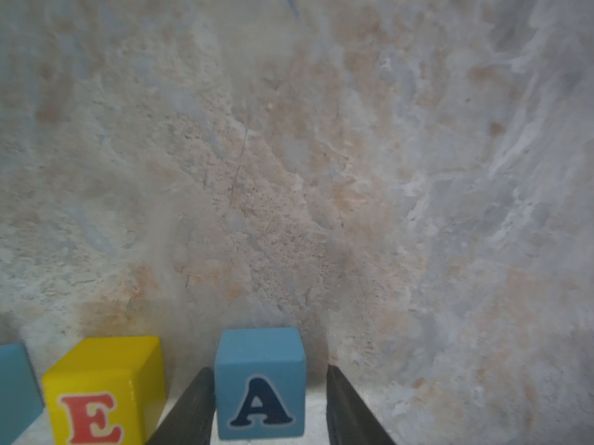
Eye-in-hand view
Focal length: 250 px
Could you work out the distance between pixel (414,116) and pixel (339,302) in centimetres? 6.4 cm
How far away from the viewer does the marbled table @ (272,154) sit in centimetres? 8.1 cm
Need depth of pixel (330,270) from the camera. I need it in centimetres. 9.0 cm
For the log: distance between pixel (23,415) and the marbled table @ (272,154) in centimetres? 12.3 cm
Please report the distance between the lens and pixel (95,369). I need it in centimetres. 6.9 cm
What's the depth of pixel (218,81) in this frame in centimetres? 7.5 cm
